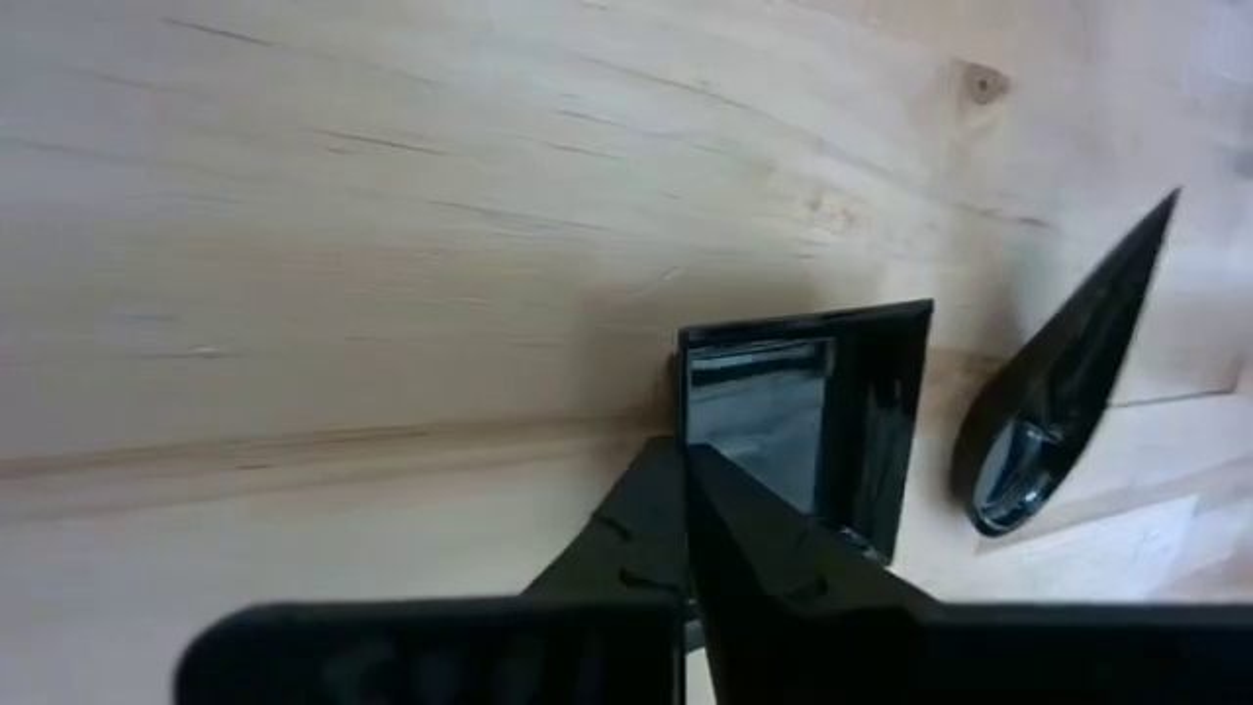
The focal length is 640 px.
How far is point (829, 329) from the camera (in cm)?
12.4
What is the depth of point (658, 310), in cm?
11.5
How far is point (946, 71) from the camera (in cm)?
13.3
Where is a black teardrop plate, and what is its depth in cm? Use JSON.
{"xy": [1032, 418], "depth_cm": 16.2}
